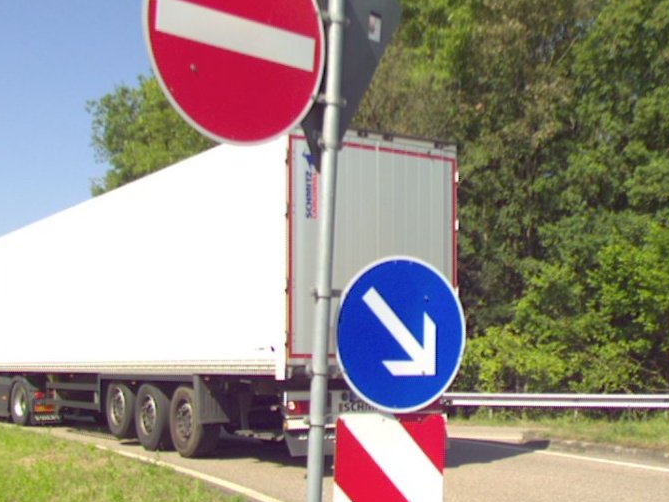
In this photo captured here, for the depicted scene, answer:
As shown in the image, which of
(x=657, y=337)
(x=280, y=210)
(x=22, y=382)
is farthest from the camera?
(x=657, y=337)

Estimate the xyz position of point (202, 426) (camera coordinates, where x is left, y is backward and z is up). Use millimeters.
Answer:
(1772, -13219, -2290)

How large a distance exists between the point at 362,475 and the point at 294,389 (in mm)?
1352

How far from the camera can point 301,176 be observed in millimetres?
11006

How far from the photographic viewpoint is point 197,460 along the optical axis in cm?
1355

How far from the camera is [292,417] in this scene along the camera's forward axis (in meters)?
13.7

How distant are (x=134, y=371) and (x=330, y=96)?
38.7 ft

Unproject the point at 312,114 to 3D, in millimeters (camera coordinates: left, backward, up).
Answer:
(82, -3772, 487)

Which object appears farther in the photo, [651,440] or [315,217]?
[651,440]

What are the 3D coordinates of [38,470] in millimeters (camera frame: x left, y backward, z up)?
(3221, -10674, -2315)

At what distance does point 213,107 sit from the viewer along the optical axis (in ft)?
11.6

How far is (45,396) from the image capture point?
19.6m

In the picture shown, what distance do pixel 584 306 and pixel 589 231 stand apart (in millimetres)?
3242

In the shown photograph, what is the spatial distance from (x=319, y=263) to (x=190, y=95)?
737 cm

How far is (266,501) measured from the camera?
959 cm

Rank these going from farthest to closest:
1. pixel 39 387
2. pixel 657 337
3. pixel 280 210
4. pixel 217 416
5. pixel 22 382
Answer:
1. pixel 657 337
2. pixel 22 382
3. pixel 39 387
4. pixel 217 416
5. pixel 280 210

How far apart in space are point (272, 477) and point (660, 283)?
20.2 meters

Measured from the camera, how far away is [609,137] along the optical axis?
34201 millimetres

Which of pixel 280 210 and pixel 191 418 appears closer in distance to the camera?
pixel 280 210

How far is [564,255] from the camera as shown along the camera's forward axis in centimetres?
3489

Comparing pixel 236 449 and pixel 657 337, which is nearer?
pixel 236 449

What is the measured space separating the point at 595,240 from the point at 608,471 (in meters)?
20.6

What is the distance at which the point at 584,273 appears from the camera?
33085mm
